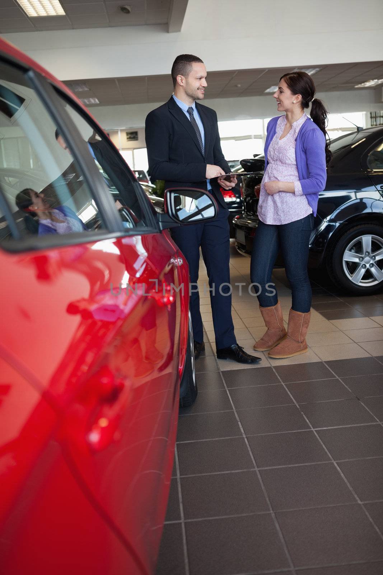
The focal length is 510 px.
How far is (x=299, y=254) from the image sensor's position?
3209 millimetres

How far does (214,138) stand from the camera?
329 cm

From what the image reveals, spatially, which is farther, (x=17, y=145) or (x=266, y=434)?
(x=266, y=434)

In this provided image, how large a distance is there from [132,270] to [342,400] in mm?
1933

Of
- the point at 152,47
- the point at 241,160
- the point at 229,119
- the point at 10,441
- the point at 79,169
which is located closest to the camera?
the point at 10,441

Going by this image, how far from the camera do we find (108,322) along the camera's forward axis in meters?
0.81

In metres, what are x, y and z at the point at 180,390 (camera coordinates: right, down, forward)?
(-0.05, 0.47, 2.34)

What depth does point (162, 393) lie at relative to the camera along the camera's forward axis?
1.10 meters

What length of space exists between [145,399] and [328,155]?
2763 mm

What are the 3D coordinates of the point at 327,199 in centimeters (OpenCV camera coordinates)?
(119, -77, 449)

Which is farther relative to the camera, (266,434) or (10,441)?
(266,434)

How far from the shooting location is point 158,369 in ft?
3.49

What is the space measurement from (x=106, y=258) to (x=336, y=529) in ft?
4.21

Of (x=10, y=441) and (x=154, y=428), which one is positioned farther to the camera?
(x=154, y=428)

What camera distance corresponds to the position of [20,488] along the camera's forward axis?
52cm

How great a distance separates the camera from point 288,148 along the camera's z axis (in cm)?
308

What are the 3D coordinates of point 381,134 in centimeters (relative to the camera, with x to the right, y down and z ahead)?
(174, -140, 469)

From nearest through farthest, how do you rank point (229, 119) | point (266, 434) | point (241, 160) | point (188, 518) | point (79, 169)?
1. point (79, 169)
2. point (188, 518)
3. point (266, 434)
4. point (241, 160)
5. point (229, 119)

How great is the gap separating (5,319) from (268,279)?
2835mm

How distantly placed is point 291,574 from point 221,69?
447 inches

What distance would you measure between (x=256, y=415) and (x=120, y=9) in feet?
31.3

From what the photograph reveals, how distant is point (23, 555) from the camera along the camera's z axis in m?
0.51

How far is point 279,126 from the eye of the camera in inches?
126
